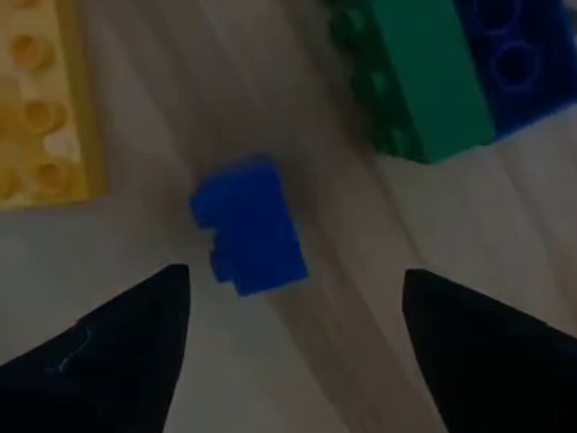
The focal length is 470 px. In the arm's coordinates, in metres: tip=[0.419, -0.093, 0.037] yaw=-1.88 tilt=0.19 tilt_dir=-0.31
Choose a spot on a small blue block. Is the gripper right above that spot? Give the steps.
Small blue block: pixel (251, 223)
Going straight down, the gripper lands at: (298, 265)
Offset right in the image: about -0.012 m
Offset up in the image: about 0.012 m
Image right, in the arm's axes = (cos(yaw), sin(yaw)) = (cos(-1.88), sin(-1.88)) = (-0.304, -0.953)
Image up, in the arm's axes = (-sin(yaw), cos(yaw)) = (0.953, -0.304)
Move = offset right * image right + offset up * image up = -0.012 * (-0.304, -0.953) + 0.012 * (0.953, -0.304) = (0.015, 0.008) m
Target = tip + move = (0.419, -0.093) + (0.015, 0.008) = (0.434, -0.085) m
Length of the move = sqrt(0.015^2 + 0.008^2) = 0.017 m
Lined up (within 0.02 m)? 0.017 < 0.02, so yes
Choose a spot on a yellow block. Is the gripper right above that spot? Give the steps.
Yellow block: pixel (16, 79)
Going straight down, the gripper lands at: (298, 265)
Offset right in the image: about -0.074 m
Offset up in the image: about 0.049 m
Image right, in the arm's axes = (cos(yaw), sin(yaw)) = (cos(-1.88), sin(-1.88)) = (-0.304, -0.953)
Image up, in the arm's axes = (-sin(yaw), cos(yaw)) = (0.953, -0.304)
Move = offset right * image right + offset up * image up = -0.074 * (-0.304, -0.953) + 0.049 * (0.953, -0.304) = (0.069, 0.056) m
Target = tip + move = (0.419, -0.093) + (0.069, 0.056) = (0.488, -0.037) m
Length of the move = sqrt(0.069^2 + 0.056^2) = 0.089 m
Lined up (within 0.02 m)? 0.089 >= 0.02, so no
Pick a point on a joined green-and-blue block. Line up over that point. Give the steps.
Joined green-and-blue block: pixel (448, 36)
Going straight down, the gripper lands at: (298, 265)
Offset right in the image: about 0.036 m
Offset up in the image: about 0.058 m
Image right, in the arm's axes = (cos(yaw), sin(yaw)) = (cos(-1.88), sin(-1.88)) = (-0.304, -0.953)
Image up, in the arm's axes = (-sin(yaw), cos(yaw)) = (0.953, -0.304)
Move = offset right * image right + offset up * image up = 0.036 * (-0.304, -0.953) + 0.058 * (0.953, -0.304) = (0.044, -0.052) m
Target = tip + move = (0.419, -0.093) + (0.044, -0.052) = (0.463, -0.145) m
Length of the move = sqrt(0.044^2 + (-0.052)^2) = 0.068 m
Lined up already (within 0.02 m)? 0.068 >= 0.02, so no
